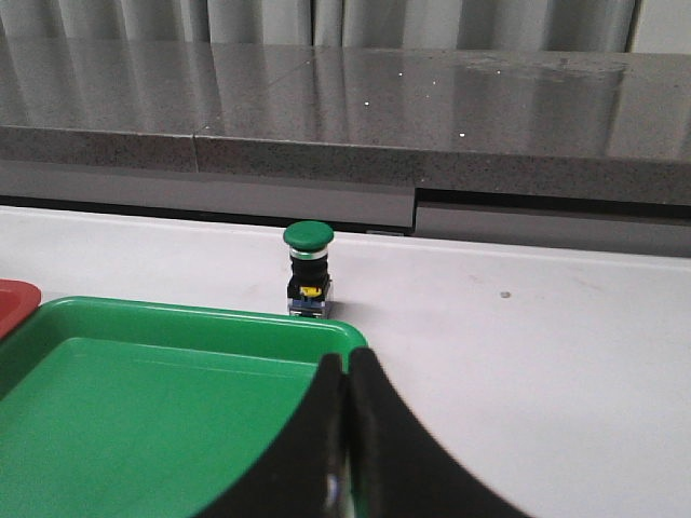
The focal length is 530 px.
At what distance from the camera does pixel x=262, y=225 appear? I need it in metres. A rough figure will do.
0.59
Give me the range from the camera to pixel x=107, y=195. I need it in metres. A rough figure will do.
0.60
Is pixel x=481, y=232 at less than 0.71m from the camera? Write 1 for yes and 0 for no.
1
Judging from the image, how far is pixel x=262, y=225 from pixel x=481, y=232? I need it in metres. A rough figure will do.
0.23
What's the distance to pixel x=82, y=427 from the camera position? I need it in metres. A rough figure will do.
0.33
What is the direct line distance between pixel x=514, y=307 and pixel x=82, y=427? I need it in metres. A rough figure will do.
0.33
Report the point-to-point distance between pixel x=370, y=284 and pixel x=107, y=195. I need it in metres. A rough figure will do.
0.33
